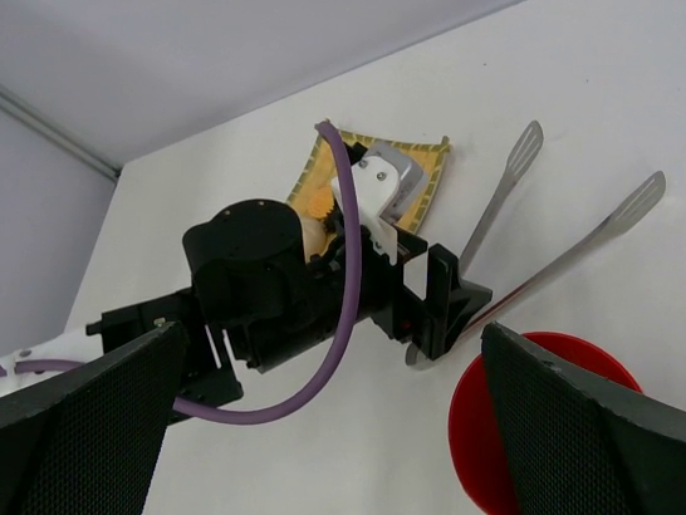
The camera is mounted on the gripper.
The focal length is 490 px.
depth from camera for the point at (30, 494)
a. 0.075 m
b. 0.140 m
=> a. 0.075 m
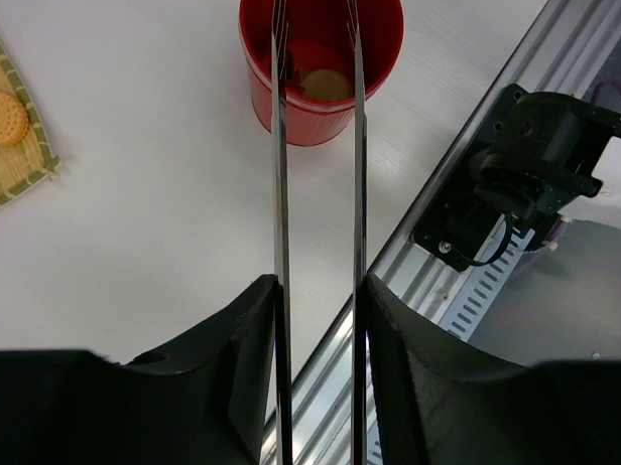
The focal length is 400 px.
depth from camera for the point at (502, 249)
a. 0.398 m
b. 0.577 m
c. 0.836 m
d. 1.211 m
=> a. 0.398 m
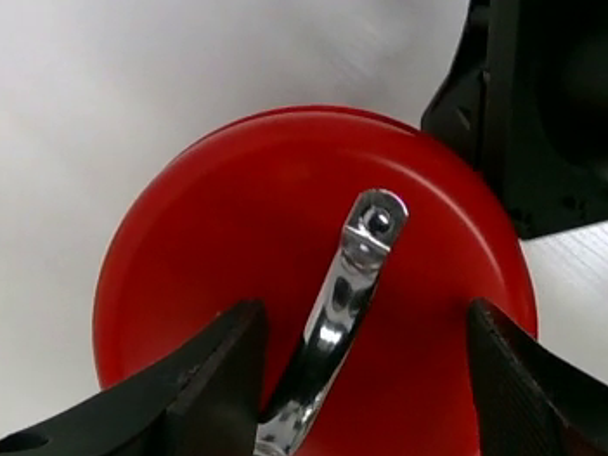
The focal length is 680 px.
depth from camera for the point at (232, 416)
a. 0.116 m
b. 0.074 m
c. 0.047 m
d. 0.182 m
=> a. 0.116 m
